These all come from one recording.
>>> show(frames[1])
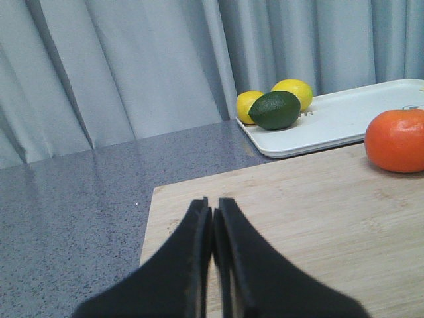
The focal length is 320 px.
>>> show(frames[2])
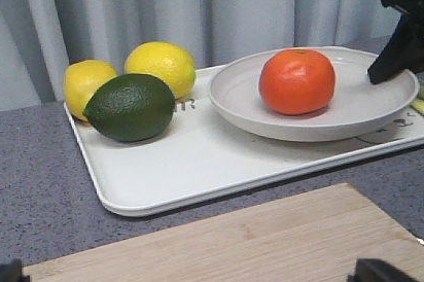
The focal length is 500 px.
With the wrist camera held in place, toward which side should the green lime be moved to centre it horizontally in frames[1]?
left
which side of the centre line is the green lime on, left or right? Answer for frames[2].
left
